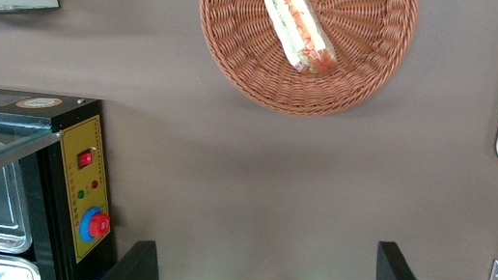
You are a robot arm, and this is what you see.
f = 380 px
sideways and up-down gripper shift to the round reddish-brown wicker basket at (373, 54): 12.4 cm to the right, 9.4 cm up
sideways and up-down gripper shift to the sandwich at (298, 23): 1.5 cm to the right, 12.9 cm up
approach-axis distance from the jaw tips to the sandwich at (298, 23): 33.0 cm
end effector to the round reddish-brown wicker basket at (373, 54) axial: 40.4 cm
